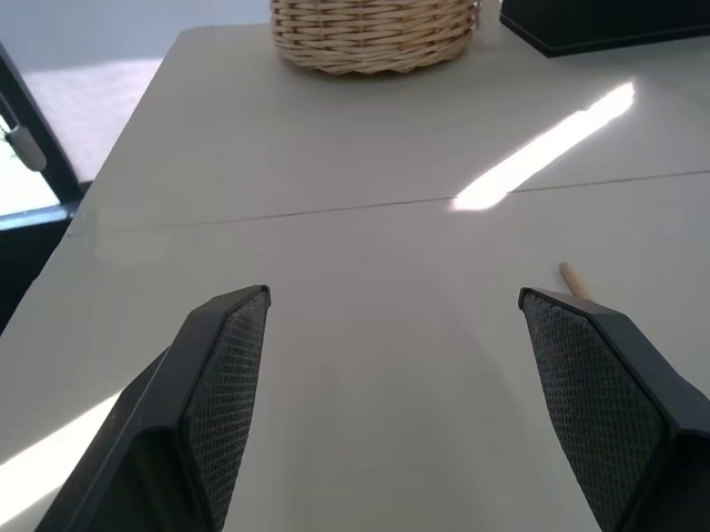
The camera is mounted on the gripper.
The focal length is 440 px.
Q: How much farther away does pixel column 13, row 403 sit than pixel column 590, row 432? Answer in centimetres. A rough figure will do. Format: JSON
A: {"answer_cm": 12}
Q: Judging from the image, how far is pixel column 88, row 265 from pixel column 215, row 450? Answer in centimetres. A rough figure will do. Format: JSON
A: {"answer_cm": 23}
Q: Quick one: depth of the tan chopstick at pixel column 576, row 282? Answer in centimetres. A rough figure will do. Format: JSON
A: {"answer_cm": 21}
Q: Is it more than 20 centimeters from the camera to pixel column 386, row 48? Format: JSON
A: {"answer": true}
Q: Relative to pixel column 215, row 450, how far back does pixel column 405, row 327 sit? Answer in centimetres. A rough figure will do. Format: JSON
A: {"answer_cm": 13}
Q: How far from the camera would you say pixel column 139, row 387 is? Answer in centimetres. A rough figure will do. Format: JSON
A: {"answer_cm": 6}
